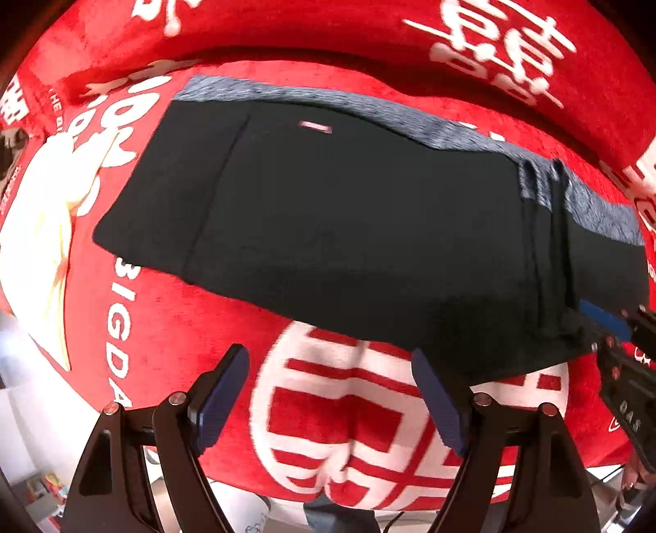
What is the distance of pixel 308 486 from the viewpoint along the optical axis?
0.175m

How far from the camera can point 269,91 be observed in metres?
0.154

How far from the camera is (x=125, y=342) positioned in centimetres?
16.3

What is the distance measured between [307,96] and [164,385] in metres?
0.257

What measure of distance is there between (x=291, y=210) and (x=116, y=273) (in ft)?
0.561

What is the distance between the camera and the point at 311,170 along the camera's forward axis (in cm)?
16.3

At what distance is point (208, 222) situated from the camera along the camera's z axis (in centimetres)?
15.1

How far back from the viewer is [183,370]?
164mm

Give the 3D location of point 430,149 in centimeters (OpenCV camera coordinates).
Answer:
(8.3, -10.7, 17.8)

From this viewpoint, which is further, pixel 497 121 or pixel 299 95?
pixel 497 121

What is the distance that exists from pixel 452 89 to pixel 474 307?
0.827ft

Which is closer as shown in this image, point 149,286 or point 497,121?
point 149,286

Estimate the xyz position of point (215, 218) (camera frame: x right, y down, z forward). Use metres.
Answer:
(-0.075, -0.040, 0.152)

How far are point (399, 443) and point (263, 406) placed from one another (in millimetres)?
112

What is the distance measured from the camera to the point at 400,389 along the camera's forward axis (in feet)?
0.570

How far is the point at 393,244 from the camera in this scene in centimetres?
16.6

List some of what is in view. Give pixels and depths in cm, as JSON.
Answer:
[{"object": "black pants", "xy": [348, 229], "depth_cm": 16.4}, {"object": "red blanket", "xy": [171, 329], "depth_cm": 16.5}]
